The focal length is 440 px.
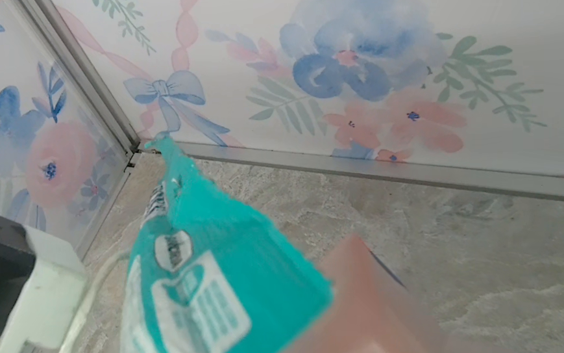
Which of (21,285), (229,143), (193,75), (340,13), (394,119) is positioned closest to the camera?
(21,285)

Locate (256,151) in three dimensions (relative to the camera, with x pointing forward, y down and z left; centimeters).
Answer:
(65.9, -3.3, 4.3)

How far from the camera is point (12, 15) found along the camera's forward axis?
526mm

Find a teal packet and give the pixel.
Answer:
(215,281)

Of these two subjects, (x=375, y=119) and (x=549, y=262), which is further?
(x=375, y=119)

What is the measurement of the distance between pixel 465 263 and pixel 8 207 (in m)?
0.561

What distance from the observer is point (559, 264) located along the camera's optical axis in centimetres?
48.4

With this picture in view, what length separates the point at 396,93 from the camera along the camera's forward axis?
0.530 m

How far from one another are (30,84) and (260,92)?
0.329 meters

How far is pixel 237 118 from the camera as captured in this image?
0.637 meters

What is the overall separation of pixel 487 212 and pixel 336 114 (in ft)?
0.600

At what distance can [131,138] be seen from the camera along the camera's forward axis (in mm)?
738

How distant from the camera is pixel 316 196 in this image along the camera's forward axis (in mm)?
582

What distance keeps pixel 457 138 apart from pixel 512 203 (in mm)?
80

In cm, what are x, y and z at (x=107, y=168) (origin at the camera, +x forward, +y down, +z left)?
(72.5, -1.3, 30.9)

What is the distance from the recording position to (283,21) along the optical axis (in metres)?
0.493

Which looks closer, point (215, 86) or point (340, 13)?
point (340, 13)

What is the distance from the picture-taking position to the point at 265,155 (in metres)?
0.646
